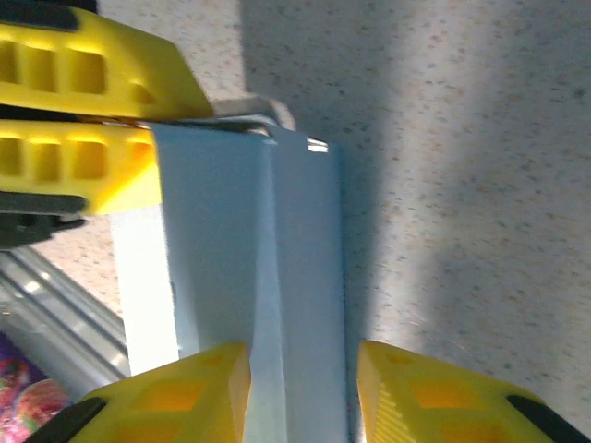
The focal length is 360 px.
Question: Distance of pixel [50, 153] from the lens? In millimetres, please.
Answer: ~100mm

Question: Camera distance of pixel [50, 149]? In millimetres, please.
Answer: ~99mm

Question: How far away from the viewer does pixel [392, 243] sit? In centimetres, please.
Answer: ~21.2cm

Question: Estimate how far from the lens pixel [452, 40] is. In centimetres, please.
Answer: ~18.1cm

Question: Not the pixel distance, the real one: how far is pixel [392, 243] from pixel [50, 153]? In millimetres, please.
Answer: ~171mm

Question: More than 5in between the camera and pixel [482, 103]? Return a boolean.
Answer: true

